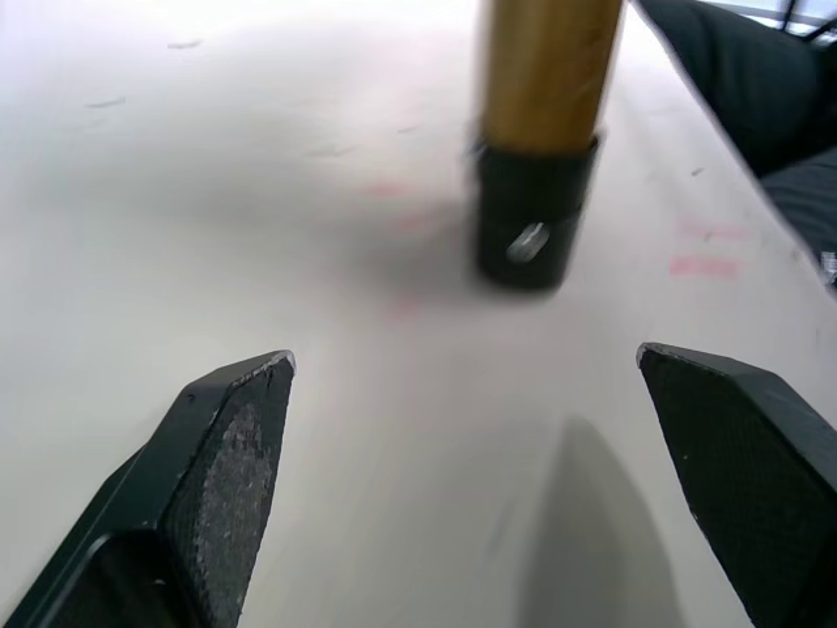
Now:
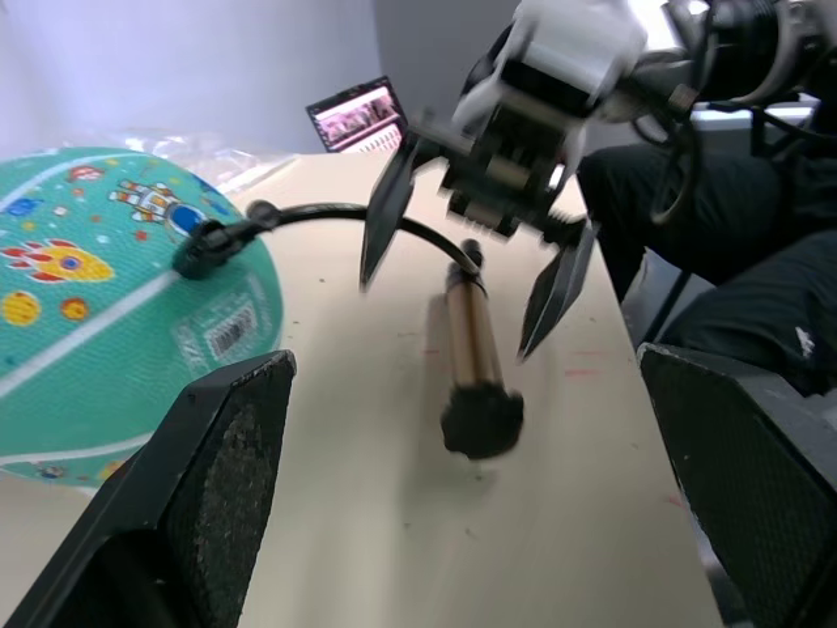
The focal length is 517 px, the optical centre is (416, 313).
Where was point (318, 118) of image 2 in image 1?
out of view
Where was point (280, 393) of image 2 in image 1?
on the gripper
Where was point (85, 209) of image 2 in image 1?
out of view
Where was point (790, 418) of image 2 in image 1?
on the gripper
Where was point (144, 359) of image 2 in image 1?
out of view
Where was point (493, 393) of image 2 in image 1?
moved
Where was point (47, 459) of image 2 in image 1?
out of view
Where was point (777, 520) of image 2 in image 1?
on the gripper
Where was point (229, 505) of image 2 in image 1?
on the gripper
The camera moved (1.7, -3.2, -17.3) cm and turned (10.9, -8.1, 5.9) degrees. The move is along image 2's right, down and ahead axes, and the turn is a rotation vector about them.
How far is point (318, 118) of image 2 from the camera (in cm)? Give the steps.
Match in image 1: out of view, so can't triangulate
Estimated depth ≈ 106.3 cm
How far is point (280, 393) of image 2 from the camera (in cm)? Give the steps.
Match in image 1: it moves with the camera, so can't triangulate
Estimated depth ≈ 9.3 cm
